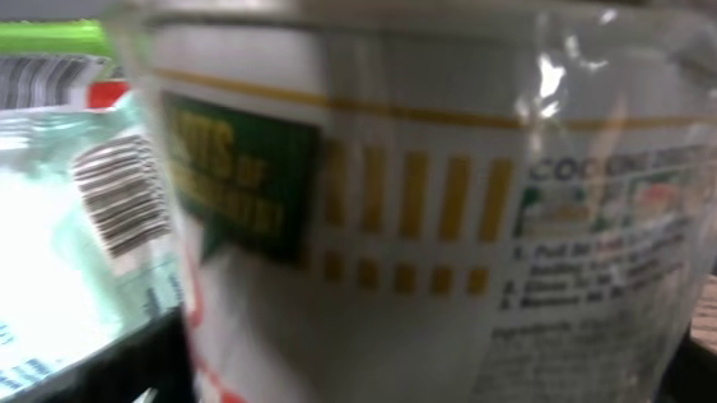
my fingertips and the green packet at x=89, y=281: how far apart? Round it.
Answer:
Around 0.07 meters.
